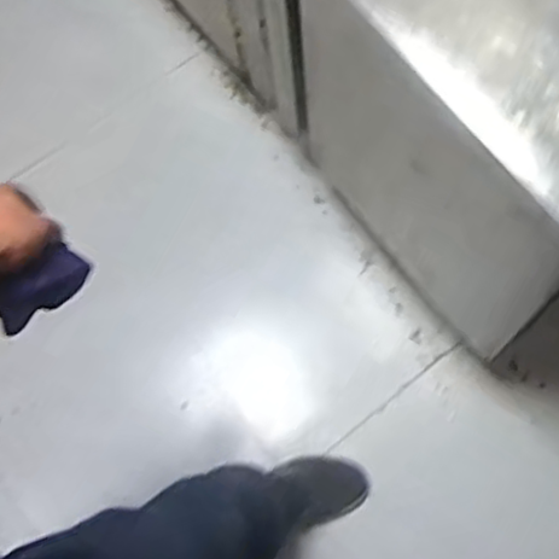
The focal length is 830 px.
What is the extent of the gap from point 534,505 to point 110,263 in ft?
2.967

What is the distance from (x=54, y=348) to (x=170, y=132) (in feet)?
1.595

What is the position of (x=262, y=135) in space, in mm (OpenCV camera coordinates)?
(-34, -293, 1664)

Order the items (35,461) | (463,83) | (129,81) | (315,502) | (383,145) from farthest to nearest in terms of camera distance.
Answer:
(129,81) → (35,461) → (315,502) → (383,145) → (463,83)

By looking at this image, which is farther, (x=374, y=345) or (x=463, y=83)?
(x=374, y=345)

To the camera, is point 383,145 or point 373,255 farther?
point 373,255

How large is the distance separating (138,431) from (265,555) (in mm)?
444

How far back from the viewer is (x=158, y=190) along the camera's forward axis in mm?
1694

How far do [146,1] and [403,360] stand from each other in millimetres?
922

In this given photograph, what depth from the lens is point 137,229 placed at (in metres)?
1.683

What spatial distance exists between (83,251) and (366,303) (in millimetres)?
577

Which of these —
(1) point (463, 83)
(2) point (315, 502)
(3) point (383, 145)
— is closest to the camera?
(1) point (463, 83)

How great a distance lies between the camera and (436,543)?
148.6cm

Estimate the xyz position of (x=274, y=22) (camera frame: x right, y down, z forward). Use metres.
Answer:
(-0.007, -0.372, 1.165)

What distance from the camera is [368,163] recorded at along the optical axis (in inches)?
47.39

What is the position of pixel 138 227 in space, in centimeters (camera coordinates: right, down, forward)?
(-28.6, -10.7, 168.5)

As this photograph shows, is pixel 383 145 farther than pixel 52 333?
No

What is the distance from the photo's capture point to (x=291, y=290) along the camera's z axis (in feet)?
5.338

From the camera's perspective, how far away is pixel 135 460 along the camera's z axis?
5.107ft

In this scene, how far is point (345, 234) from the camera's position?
161.0 centimetres

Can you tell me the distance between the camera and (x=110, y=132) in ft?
5.571

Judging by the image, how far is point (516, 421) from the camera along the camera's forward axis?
59.10 inches

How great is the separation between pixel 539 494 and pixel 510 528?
7.6 cm
